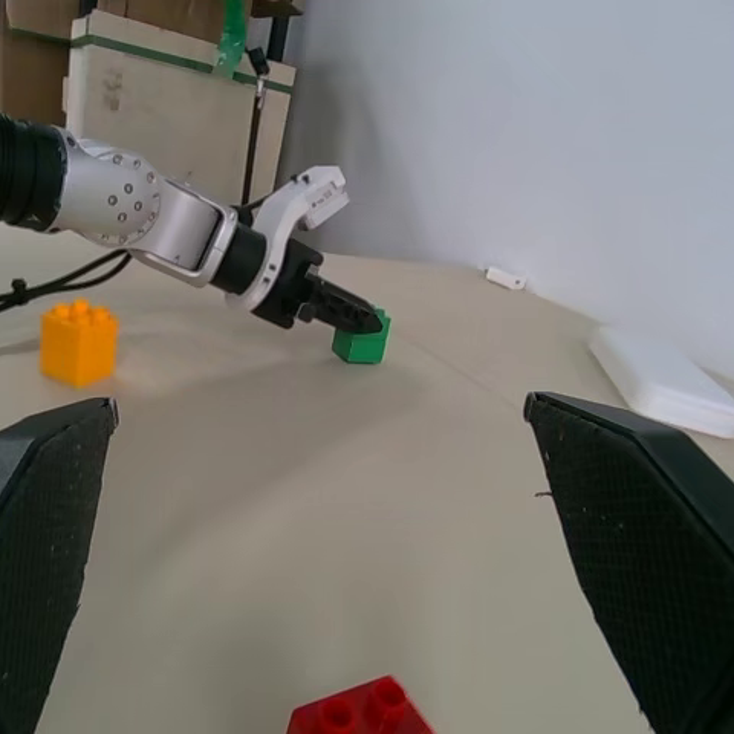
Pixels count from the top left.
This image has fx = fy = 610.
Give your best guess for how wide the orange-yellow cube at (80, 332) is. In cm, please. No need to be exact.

4

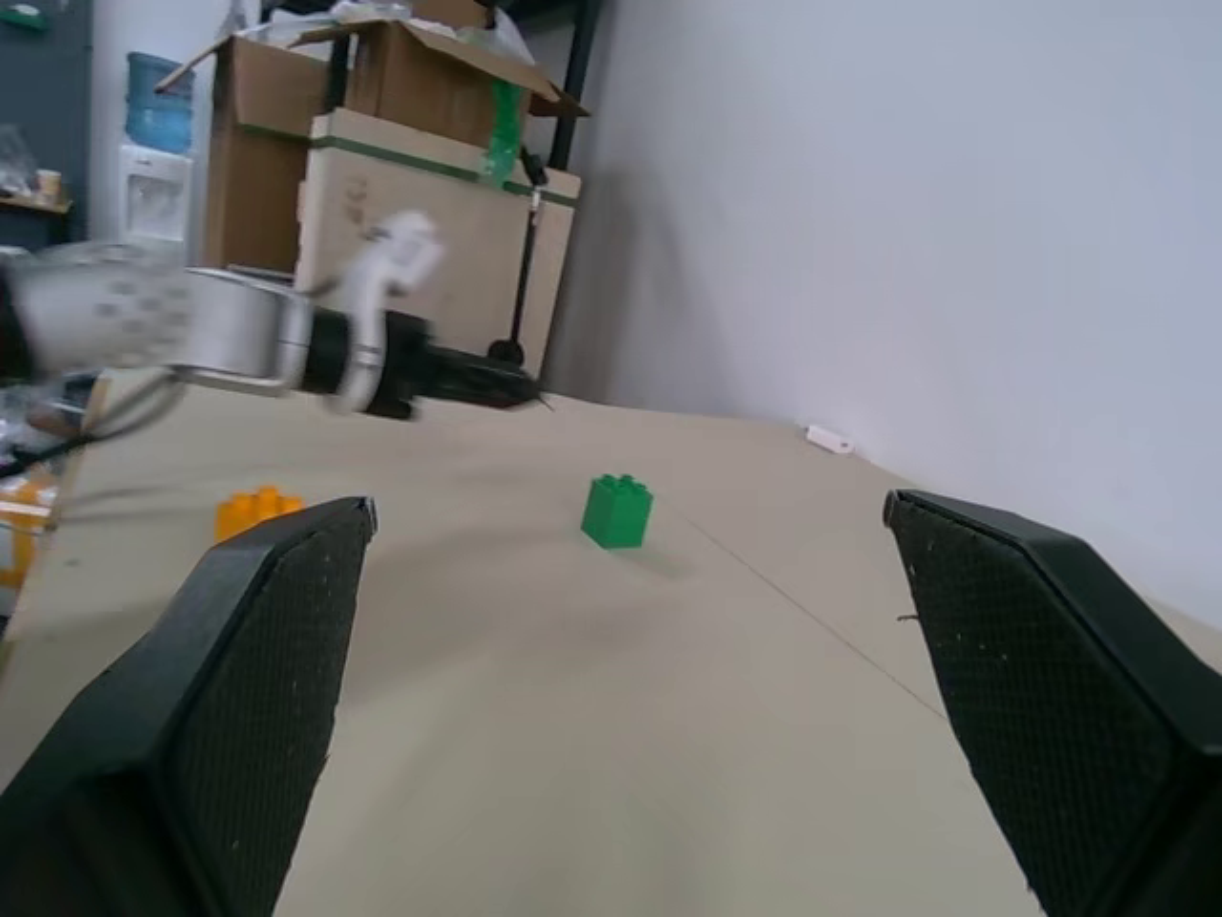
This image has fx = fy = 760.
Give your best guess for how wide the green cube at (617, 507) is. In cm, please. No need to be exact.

4

